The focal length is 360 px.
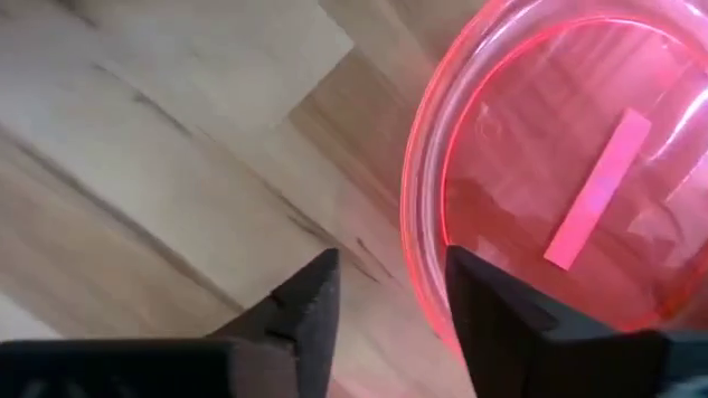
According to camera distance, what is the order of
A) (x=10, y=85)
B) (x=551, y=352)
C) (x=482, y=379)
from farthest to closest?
(x=10, y=85) → (x=482, y=379) → (x=551, y=352)

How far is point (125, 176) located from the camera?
112 millimetres

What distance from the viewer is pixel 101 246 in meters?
0.115

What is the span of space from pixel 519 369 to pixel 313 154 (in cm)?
8.2

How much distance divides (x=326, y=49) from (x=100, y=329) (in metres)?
0.117

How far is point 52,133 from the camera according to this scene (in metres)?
0.108

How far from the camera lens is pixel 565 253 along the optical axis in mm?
133

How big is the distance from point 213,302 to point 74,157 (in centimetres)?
6.1

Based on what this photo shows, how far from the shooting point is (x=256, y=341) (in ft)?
0.184

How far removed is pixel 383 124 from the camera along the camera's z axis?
11.8 centimetres

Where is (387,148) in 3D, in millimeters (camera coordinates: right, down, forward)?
(11, -17, 120)

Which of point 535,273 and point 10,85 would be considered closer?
point 10,85

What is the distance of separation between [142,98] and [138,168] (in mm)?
21

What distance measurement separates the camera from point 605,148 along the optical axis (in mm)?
128

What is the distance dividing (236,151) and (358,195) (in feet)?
0.136

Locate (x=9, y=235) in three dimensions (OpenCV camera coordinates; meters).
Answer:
(-0.105, 0.011, 0.111)

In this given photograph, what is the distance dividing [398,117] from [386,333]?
76mm

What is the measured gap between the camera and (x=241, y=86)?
0.367 ft

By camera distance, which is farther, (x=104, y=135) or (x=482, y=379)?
(x=104, y=135)

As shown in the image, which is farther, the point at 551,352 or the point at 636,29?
the point at 636,29

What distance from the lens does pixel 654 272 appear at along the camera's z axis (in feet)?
0.455

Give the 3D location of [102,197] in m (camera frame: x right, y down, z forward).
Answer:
(-0.078, -0.001, 0.113)

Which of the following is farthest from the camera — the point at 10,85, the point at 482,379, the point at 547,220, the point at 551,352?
the point at 547,220
